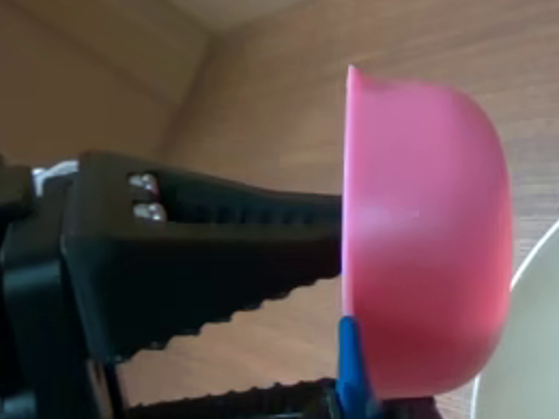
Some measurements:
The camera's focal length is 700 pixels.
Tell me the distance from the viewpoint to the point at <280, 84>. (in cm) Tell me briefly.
The point at <280, 84> sits about 72.3cm away.
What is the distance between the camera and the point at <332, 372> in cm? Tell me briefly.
I'd estimate 46.7cm.
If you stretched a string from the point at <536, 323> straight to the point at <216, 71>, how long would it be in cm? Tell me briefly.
Close to 69.6cm.
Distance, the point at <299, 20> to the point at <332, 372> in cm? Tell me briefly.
I'd say 43.1cm.
